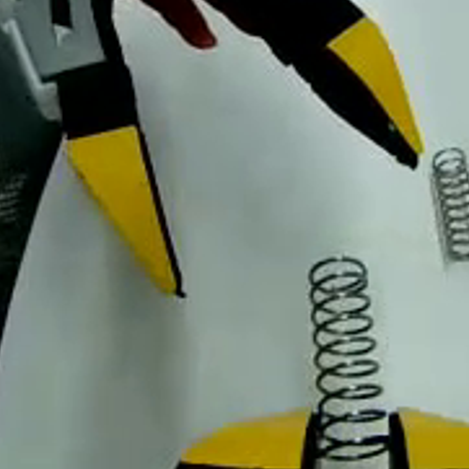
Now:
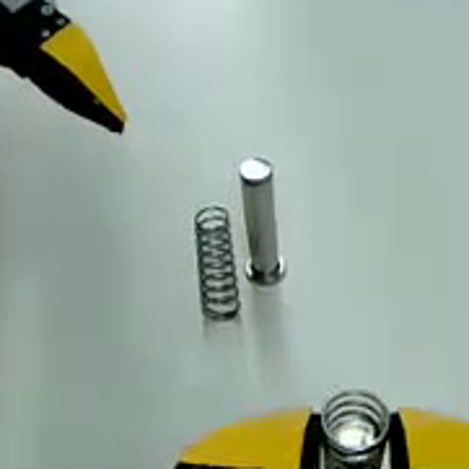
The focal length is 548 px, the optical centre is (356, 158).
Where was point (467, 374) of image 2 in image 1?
out of view
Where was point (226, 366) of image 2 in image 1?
[466, 307]
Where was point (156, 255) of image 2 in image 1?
[389, 190]
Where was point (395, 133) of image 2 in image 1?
out of view
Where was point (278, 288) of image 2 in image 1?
out of view
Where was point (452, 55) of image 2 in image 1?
out of view
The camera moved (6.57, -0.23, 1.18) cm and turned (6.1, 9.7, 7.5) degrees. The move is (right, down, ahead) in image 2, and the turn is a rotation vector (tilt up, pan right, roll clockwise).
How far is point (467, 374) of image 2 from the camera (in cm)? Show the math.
In image 1: out of view, so can't triangulate
Depth by eye: about 19.5 cm
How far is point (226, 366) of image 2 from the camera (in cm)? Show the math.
In image 1: (466, 307)
Lens distortion: too large to triangulate
Depth by eye: about 19.1 cm
